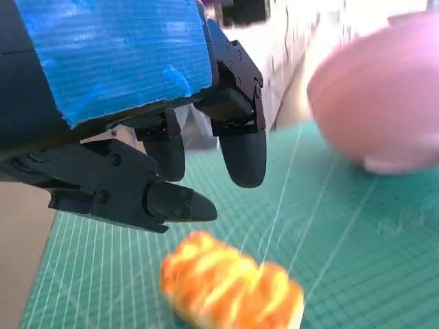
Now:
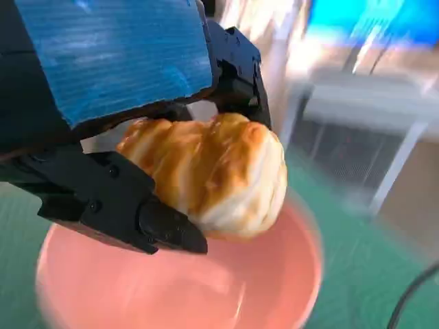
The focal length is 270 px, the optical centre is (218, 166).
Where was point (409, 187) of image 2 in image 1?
out of view
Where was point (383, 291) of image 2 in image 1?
out of view
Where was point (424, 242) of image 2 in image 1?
out of view
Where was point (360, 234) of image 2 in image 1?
out of view
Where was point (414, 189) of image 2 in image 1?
out of view
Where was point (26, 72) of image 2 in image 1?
on the gripper
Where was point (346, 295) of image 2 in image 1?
out of view
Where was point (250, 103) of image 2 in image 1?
on the gripper
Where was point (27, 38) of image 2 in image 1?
on the gripper
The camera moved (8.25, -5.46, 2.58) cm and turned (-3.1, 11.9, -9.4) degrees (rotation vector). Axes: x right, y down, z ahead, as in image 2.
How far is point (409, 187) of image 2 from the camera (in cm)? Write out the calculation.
Match in image 1: out of view, so can't triangulate
Depth by eye ≈ 152.0 cm
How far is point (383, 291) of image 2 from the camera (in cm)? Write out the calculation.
Match in image 1: out of view, so can't triangulate
Depth by eye ≈ 27.1 cm
